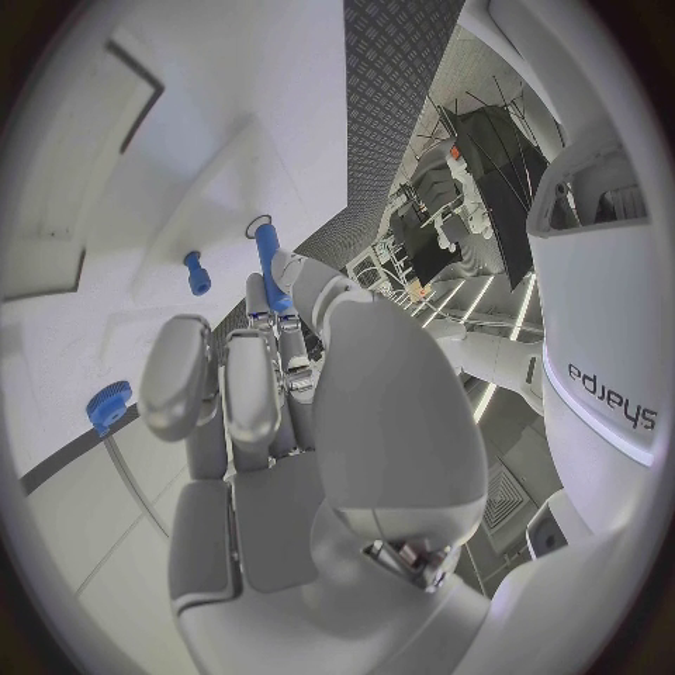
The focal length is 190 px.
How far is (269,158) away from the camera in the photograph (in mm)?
84

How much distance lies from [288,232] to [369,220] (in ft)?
0.764

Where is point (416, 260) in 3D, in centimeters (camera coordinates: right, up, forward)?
(163.7, 116.7, 328.3)

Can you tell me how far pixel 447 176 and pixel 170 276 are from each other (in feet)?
6.550

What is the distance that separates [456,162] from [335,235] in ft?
9.288

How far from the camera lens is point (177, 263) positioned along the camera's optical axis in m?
0.092

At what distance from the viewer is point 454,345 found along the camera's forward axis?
0.414 m

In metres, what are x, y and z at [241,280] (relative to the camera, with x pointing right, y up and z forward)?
(-0.098, 0.049, 0.187)

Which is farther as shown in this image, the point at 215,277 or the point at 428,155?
the point at 428,155

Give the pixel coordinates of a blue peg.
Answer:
(269,269)

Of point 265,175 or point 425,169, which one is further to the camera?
point 425,169

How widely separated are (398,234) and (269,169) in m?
2.154

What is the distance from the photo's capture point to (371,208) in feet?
0.966

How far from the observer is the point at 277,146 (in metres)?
0.082

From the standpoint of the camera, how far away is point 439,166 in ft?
4.006

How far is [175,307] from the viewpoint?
0.411 feet

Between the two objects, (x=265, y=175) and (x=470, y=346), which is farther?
(x=470, y=346)

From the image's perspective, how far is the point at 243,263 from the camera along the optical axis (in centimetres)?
16.1
